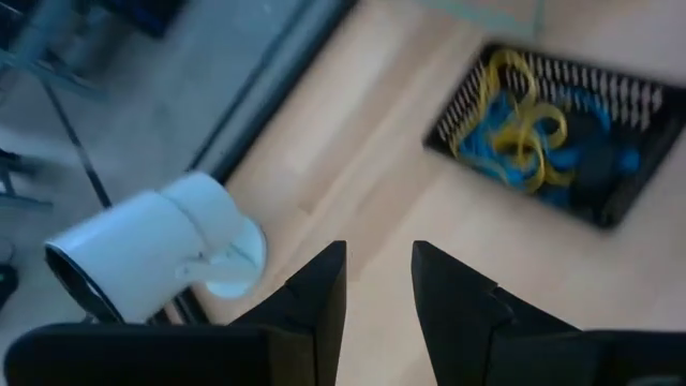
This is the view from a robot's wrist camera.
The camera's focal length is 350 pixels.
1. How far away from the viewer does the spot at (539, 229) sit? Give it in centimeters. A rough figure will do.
29 centimeters
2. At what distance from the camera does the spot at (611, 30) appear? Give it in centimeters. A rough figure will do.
30 centimeters
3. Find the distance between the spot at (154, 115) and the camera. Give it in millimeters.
2159 millimeters
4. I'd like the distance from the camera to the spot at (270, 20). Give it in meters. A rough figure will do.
1.85 meters
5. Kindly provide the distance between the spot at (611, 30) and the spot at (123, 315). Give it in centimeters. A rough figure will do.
49 centimeters
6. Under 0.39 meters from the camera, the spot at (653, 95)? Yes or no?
Yes
